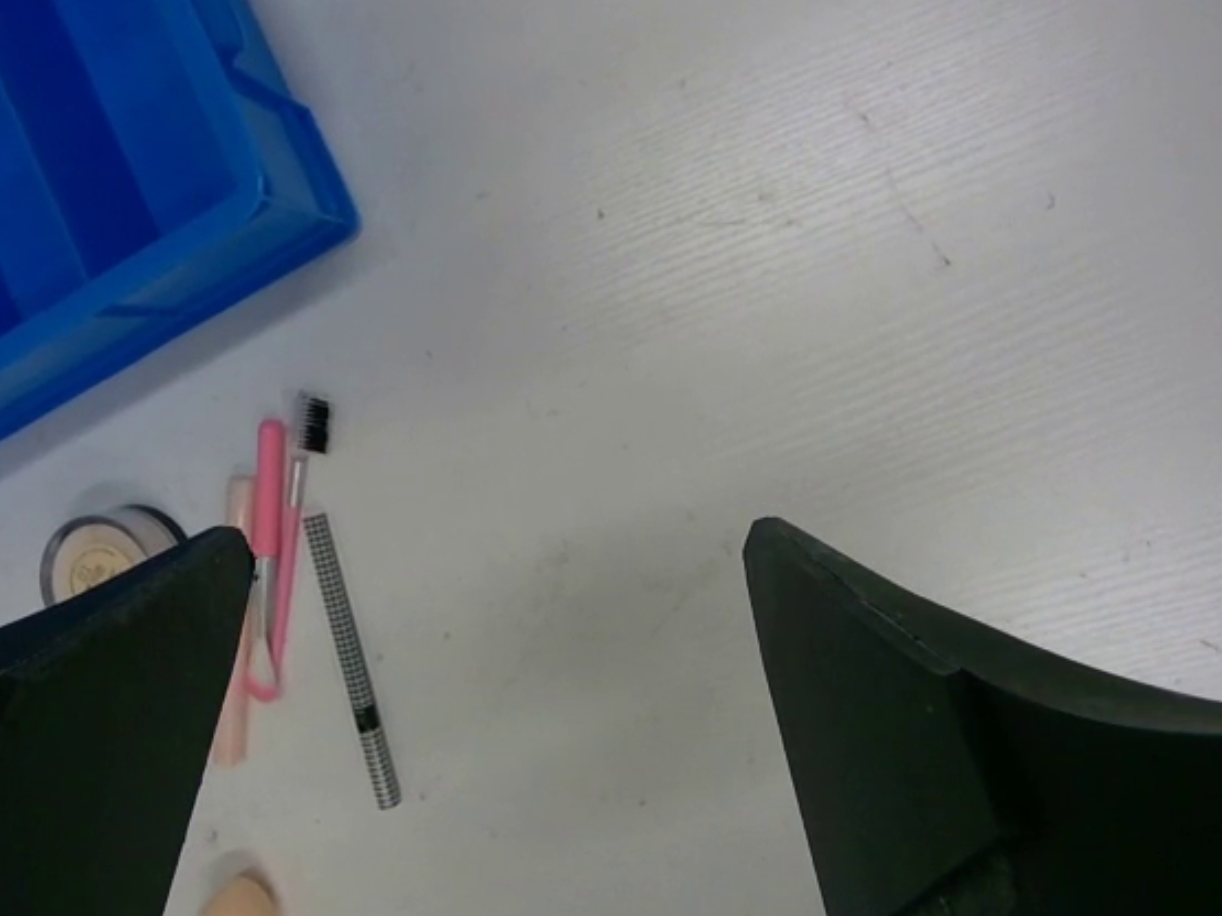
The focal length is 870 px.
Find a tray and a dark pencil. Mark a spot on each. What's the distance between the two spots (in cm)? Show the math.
Tray: pixel (16, 179), depth ≈ 38.4 cm
Dark pencil: pixel (353, 661), depth ≈ 36.9 cm
Gap across the image ≈ 26.0 cm
Depth gap = 38.4 − 36.9 = 1.5 cm
Total distance = √(gap across the image² + depth gap²) = √(26.0² + 1.5²) = 26.0 cm
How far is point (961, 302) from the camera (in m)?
0.302
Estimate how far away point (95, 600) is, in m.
0.106
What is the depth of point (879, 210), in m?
0.305
